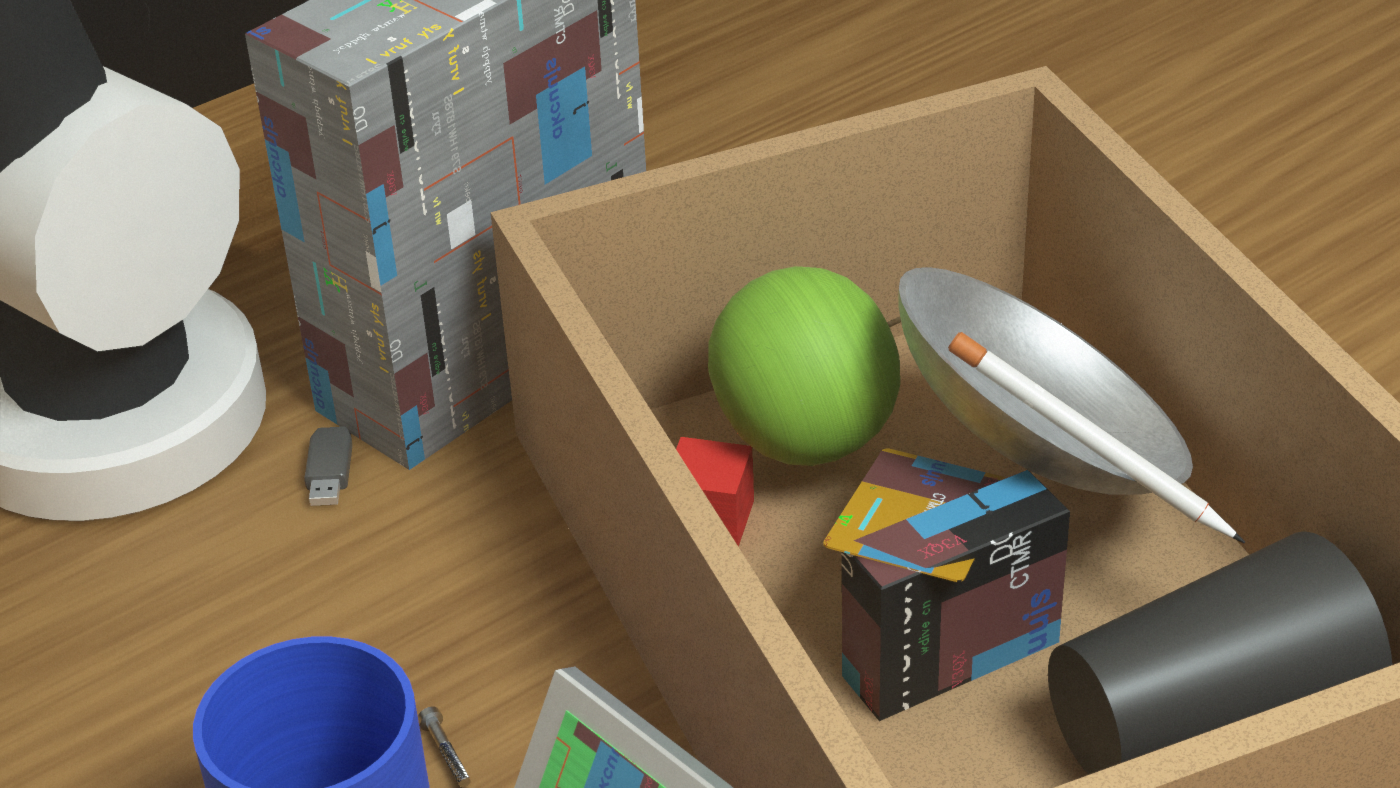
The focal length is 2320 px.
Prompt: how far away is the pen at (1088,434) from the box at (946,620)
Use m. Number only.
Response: 0.09

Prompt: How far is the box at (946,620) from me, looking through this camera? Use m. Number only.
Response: 0.87

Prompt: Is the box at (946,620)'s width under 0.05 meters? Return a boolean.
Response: false

